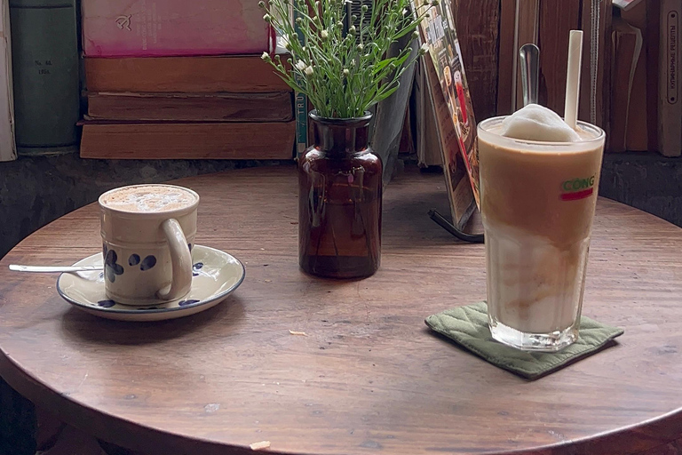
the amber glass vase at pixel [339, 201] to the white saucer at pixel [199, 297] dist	13.7 cm
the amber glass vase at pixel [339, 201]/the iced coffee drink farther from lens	the amber glass vase
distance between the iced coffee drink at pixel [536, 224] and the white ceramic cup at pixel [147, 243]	27.8 cm
